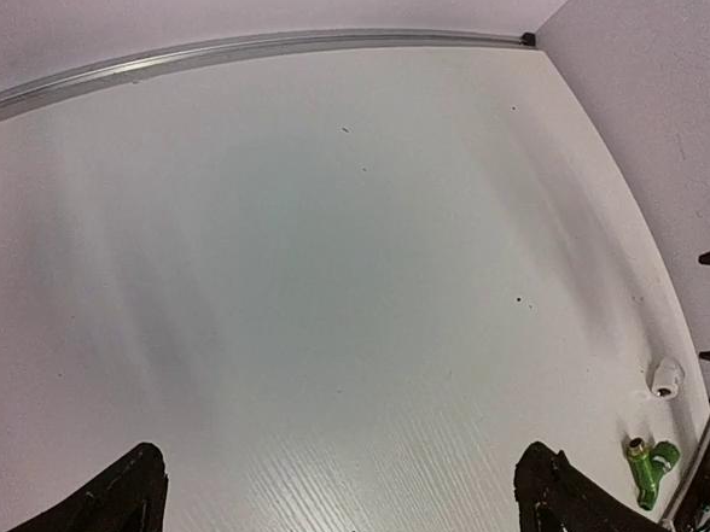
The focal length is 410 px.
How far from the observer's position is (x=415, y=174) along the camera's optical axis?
37.1cm

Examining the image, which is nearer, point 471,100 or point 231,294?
point 231,294

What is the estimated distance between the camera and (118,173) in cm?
26.4

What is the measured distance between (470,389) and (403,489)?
9.9cm

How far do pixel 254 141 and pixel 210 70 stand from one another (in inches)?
3.45

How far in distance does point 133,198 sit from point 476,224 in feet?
0.983

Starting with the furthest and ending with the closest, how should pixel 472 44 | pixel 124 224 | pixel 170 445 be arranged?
pixel 472 44, pixel 124 224, pixel 170 445

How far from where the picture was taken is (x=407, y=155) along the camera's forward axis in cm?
37.5

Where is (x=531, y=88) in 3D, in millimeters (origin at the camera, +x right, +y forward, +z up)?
(257, 520, 255)

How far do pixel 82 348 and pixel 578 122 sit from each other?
0.678 metres

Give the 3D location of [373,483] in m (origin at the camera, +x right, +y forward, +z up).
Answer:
(0.014, 0.268, -0.156)

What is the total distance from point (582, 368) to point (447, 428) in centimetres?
18.9

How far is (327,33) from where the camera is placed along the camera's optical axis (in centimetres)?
40.6

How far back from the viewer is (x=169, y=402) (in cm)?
23.4

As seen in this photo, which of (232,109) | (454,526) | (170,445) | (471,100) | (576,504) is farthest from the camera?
(471,100)

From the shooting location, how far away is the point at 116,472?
7.3 centimetres

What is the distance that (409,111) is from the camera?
0.397 m

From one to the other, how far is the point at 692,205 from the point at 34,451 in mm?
820

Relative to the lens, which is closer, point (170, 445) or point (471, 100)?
point (170, 445)

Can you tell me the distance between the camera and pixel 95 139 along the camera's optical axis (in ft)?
0.864

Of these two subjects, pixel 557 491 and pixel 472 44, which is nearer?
pixel 557 491

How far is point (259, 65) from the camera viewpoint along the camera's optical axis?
13.56 inches

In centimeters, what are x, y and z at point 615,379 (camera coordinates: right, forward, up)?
(30.5, 40.4, -13.3)
